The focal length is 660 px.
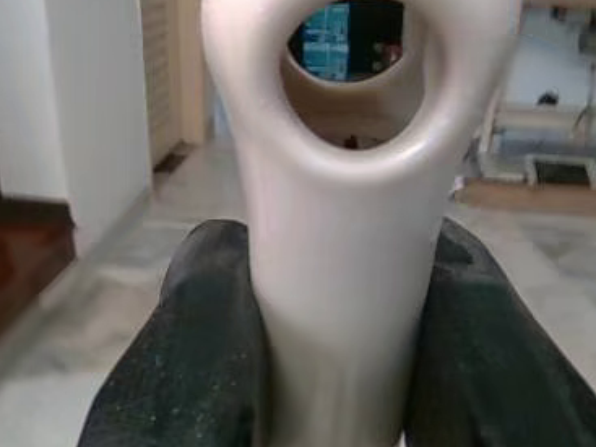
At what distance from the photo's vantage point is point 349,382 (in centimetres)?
7.6

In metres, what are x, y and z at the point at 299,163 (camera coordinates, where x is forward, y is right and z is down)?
(0.063, 0.000, -0.006)

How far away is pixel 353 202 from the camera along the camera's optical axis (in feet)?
0.21

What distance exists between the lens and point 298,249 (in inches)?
2.65

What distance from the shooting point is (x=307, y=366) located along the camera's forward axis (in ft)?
0.24

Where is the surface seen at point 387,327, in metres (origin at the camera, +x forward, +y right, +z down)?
(0.073, 0.010, 0.011)

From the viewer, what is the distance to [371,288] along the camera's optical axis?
6.9 cm

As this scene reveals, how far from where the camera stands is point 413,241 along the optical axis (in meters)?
0.07

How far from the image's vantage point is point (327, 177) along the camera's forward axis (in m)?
0.06

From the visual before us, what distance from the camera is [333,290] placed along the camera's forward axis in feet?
0.22

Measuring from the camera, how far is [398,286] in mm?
71
